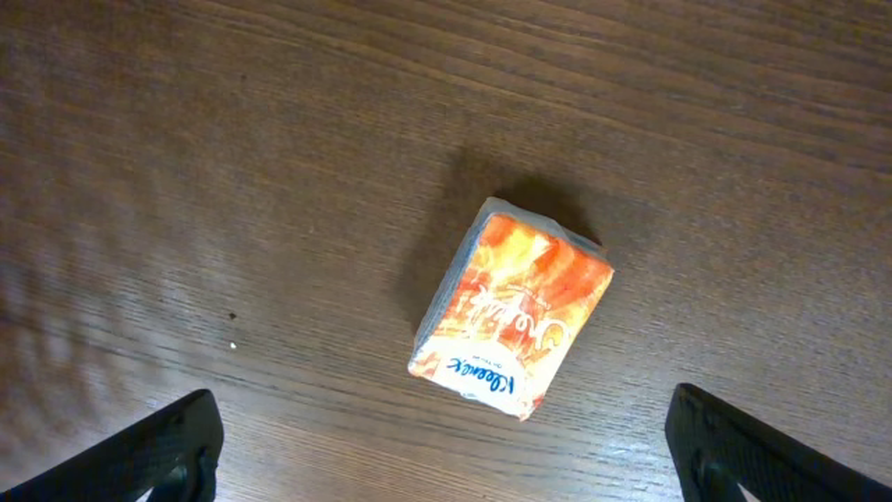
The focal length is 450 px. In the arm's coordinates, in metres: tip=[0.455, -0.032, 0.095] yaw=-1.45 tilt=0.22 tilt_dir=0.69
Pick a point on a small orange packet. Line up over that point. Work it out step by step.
Small orange packet: pixel (524, 283)
Going straight down, the gripper lands at: (469, 287)
Gap right in the image: about 0.020 m
Gap up in the image: about 0.002 m
Image right, in the arm's axes = (cos(yaw), sin(yaw)) = (cos(-1.45), sin(-1.45)) = (0.121, -0.993)
Image up, in the arm's axes = (-sin(yaw), cos(yaw)) = (0.993, 0.121)
Move = gap right * image right + gap up * image up = 0.020 * (0.121, -0.993) + 0.002 * (0.993, 0.121) = (0.004, -0.020) m
New position = tip + move = (0.455, -0.032) + (0.004, -0.020) = (0.459, -0.052) m
Length of the move = sqrt(0.004^2 + (-0.020)^2) = 0.02040 m
Lined up before the move (within 0.02 m)? 0.02040 >= 0.02, so no
